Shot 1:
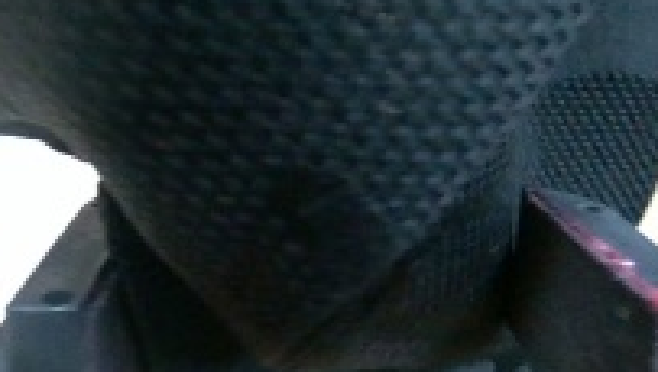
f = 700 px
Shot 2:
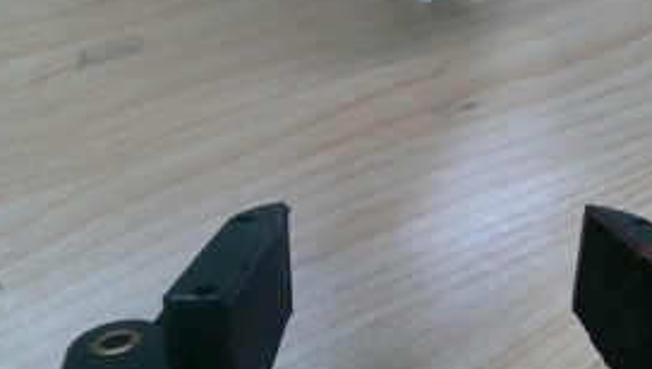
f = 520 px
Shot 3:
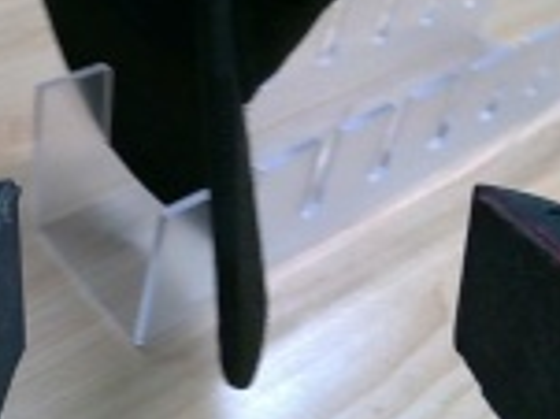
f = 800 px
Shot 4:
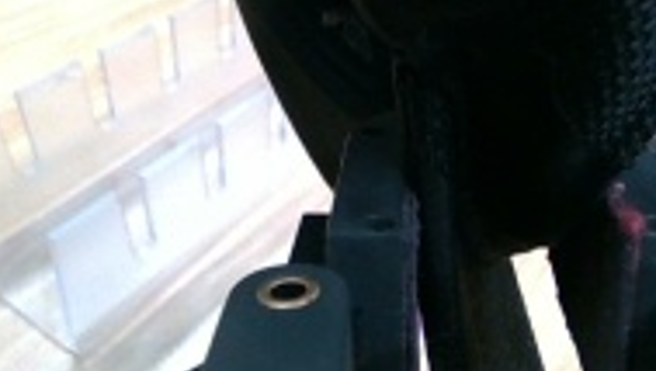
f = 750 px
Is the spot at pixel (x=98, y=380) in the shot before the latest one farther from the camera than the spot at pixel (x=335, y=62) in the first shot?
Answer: Yep
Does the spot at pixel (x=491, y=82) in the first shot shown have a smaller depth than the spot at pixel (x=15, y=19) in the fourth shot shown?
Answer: Yep
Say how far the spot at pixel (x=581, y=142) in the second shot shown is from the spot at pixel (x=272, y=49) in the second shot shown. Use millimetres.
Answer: 121mm
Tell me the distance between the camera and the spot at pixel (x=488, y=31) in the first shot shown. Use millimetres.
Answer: 60mm
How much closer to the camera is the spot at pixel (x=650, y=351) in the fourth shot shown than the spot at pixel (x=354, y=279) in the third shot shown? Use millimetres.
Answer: 241mm
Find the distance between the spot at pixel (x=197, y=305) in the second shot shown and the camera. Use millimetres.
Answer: 69mm
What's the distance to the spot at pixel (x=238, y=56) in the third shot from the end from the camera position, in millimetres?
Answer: 201mm
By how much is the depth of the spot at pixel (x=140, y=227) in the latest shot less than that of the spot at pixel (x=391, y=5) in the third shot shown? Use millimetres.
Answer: 98mm
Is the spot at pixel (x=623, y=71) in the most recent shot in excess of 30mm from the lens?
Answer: Yep
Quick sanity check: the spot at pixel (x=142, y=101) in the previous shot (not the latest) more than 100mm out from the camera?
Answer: Yep
